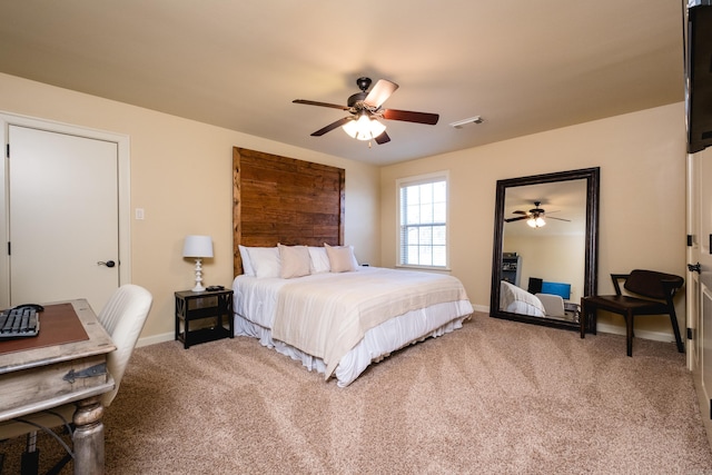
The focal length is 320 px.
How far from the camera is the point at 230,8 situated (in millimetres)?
1906

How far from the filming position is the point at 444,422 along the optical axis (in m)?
1.94

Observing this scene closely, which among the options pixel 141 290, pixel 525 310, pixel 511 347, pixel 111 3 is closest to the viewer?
pixel 141 290

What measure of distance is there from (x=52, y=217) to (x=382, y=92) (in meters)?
3.10

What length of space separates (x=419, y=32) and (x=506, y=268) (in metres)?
3.30

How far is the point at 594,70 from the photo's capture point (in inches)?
103

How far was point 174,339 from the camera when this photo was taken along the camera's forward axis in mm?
3557

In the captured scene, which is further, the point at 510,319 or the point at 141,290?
the point at 510,319

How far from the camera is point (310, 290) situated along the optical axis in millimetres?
2896

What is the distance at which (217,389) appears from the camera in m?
2.36

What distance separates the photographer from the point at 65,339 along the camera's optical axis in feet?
3.84

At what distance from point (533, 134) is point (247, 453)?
4582 mm

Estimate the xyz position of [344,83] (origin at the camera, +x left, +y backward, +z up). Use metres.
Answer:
(0.10, -2.79, 1.34)

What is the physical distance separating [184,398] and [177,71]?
2.53 m

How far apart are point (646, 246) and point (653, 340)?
3.28ft

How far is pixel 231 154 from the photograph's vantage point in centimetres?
405

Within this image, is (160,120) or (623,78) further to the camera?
(160,120)

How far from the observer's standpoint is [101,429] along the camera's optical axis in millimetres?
1100

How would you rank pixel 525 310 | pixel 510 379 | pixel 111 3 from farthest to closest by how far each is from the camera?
pixel 525 310 > pixel 510 379 > pixel 111 3

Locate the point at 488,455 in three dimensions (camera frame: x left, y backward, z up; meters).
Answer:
(-0.69, -1.65, -1.12)

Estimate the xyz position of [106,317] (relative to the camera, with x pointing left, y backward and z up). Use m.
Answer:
(1.38, -1.76, -0.44)

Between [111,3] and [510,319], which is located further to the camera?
[510,319]

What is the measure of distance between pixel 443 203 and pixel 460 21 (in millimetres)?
3352
